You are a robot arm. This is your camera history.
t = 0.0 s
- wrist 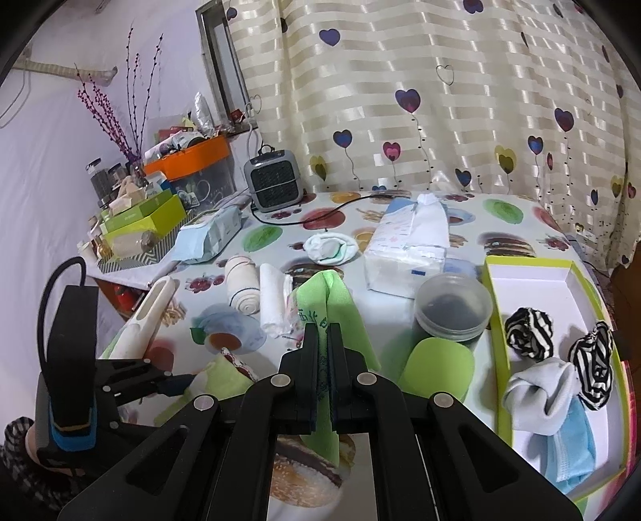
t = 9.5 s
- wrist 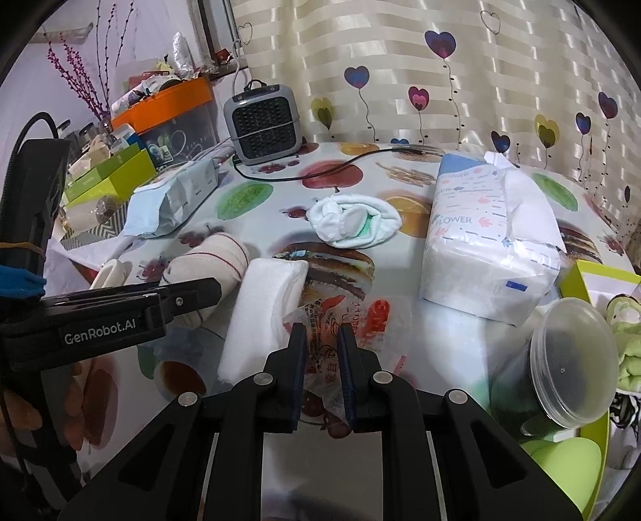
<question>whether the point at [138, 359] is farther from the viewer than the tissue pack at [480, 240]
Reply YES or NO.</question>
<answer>YES</answer>
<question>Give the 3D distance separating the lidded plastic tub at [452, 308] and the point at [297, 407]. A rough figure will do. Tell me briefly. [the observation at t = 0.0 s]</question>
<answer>Approximately 154 millimetres.</answer>
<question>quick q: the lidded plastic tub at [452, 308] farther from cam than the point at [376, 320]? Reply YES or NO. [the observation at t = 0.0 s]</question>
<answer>NO</answer>
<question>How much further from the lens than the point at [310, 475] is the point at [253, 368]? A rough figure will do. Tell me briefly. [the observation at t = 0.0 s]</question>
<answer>by 95 millimetres</answer>
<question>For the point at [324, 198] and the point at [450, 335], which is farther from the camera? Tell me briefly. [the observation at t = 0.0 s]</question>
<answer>The point at [324, 198] lies farther out.</answer>
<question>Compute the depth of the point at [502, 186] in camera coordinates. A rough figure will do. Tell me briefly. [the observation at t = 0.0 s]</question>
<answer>Its depth is about 486 millimetres.</answer>
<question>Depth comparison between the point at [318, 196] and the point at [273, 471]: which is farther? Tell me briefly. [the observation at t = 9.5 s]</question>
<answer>Probably the point at [318, 196].</answer>
